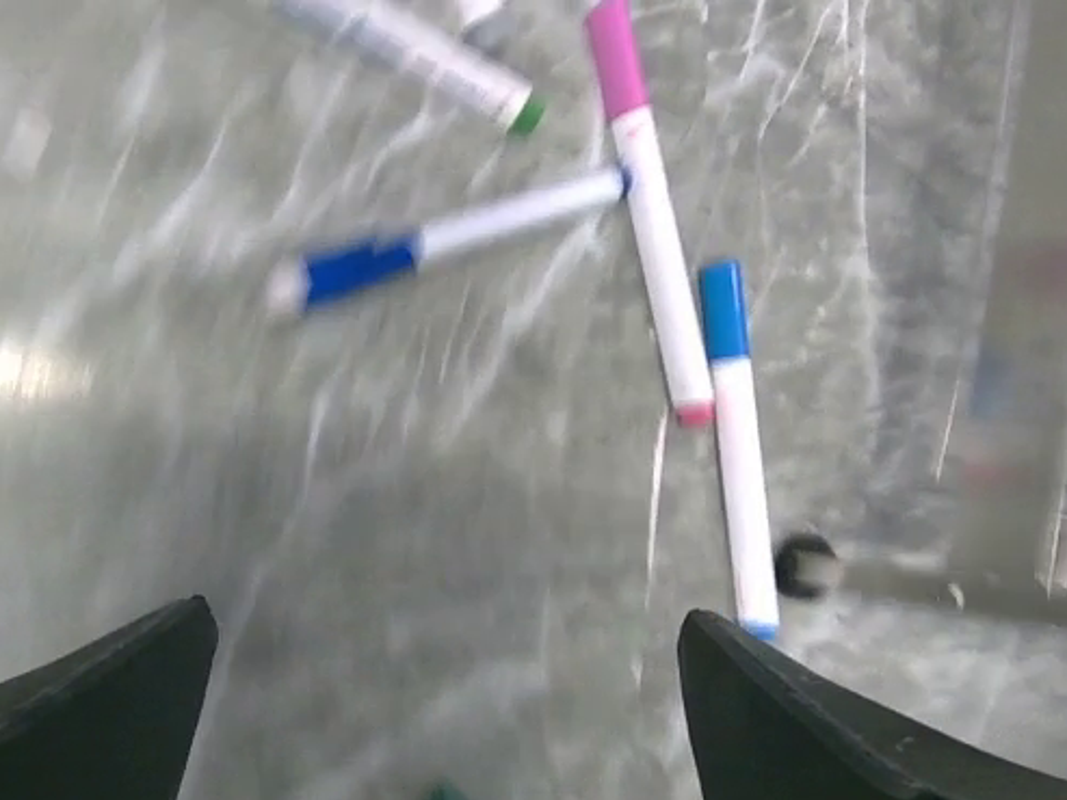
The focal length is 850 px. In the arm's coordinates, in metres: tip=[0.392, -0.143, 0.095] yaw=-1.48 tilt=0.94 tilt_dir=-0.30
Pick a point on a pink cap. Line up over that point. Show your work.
Pink cap: pixel (626, 81)
Spot straight below the gripper: (316, 581)
Offset right in the image: about 0.084 m
Offset up in the image: about 0.140 m
Image right, in the arm's axes = (cos(yaw), sin(yaw)) = (cos(-1.48), sin(-1.48)) = (0.091, -0.996)
Image up, in the arm's axes = (-sin(yaw), cos(yaw)) = (0.996, 0.091)
Move = offset right * image right + offset up * image up = 0.084 * (0.091, -0.996) + 0.140 * (0.996, 0.091) = (0.147, -0.071) m
New position = tip + move = (0.392, -0.143) + (0.147, -0.071) = (0.539, -0.214) m
Distance to move = sqrt(0.147^2 + (-0.071)^2) = 0.163 m
Lined up already (within 0.02 m)? 0.163 >= 0.02, so no
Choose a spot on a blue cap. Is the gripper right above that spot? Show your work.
Blue cap: pixel (723, 290)
Spot straight below the gripper: (316, 581)
Offset right in the image: about 0.121 m
Offset up in the image: about 0.085 m
Image right, in the arm's axes = (cos(yaw), sin(yaw)) = (cos(-1.48), sin(-1.48)) = (0.091, -0.996)
Image up, in the arm's axes = (-sin(yaw), cos(yaw)) = (0.996, 0.091)
Move = offset right * image right + offset up * image up = 0.121 * (0.091, -0.996) + 0.085 * (0.996, 0.091) = (0.096, -0.113) m
New position = tip + move = (0.392, -0.143) + (0.096, -0.113) = (0.488, -0.256) m
Distance to move = sqrt(0.096^2 + (-0.113)^2) = 0.148 m
Lined up (within 0.02 m)? 0.148 >= 0.02, so no
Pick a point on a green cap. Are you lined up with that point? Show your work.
Green cap: pixel (531, 113)
Spot straight below the gripper: (316, 581)
Offset right in the image: about 0.057 m
Offset up in the image: about 0.127 m
Image right, in the arm's axes = (cos(yaw), sin(yaw)) = (cos(-1.48), sin(-1.48)) = (0.091, -0.996)
Image up, in the arm's axes = (-sin(yaw), cos(yaw)) = (0.996, 0.091)
Move = offset right * image right + offset up * image up = 0.057 * (0.091, -0.996) + 0.127 * (0.996, 0.091) = (0.132, -0.045) m
New position = tip + move = (0.392, -0.143) + (0.132, -0.045) = (0.524, -0.188) m
Distance to move = sqrt(0.132^2 + (-0.045)^2) = 0.139 m
Lined up (within 0.02 m)? 0.139 >= 0.02, so no
